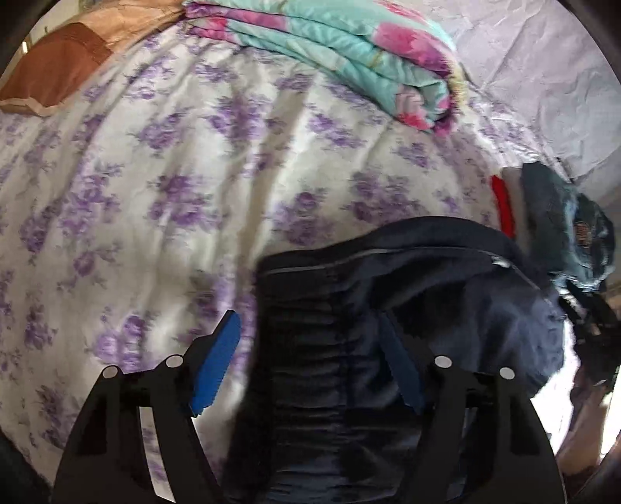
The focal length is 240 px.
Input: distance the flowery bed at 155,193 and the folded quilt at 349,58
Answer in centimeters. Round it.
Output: 27 cm.
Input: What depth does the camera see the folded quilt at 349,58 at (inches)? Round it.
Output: 8 in.
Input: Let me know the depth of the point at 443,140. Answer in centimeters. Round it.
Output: 26 cm.
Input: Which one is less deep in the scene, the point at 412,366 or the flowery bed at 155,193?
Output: The point at 412,366.
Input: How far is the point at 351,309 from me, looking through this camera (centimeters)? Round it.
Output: 13 cm.
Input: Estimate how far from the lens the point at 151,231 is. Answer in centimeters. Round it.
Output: 13 cm.
